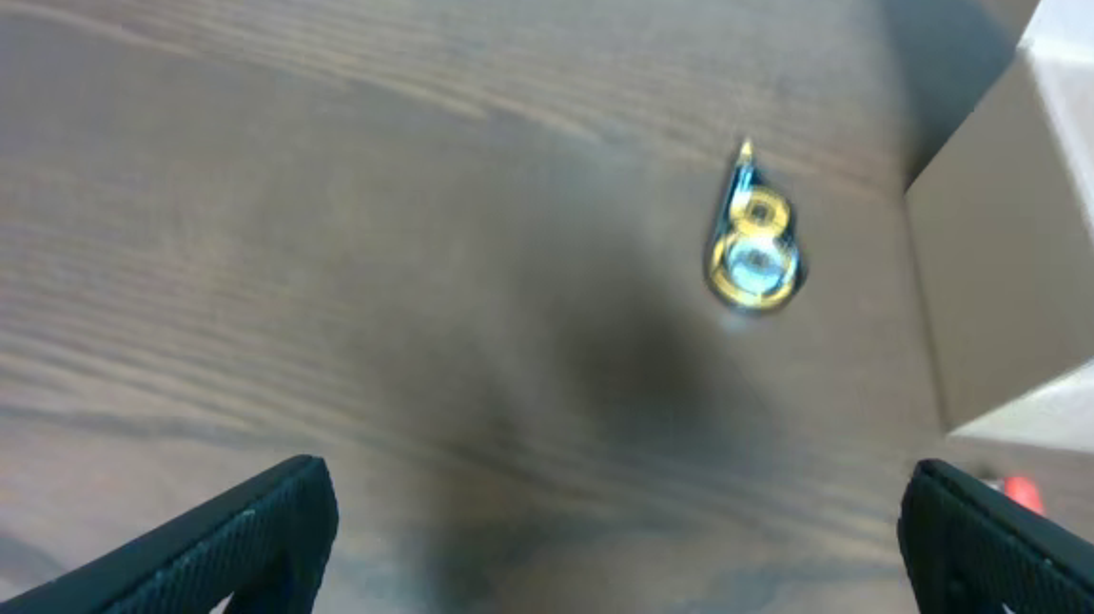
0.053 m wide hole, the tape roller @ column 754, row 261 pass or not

Yes

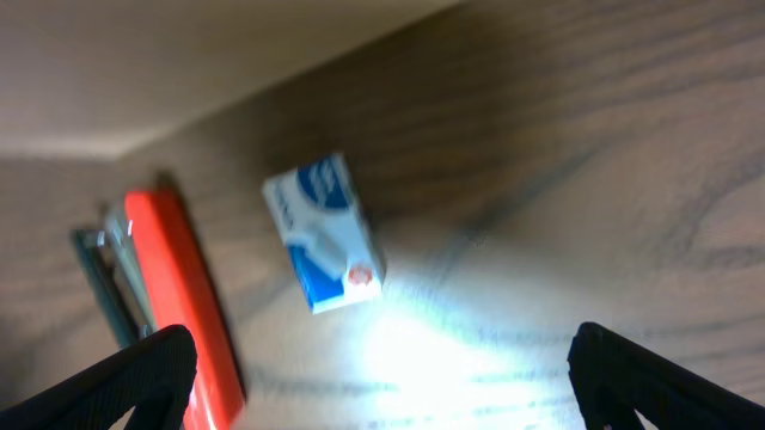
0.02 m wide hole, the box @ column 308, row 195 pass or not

No

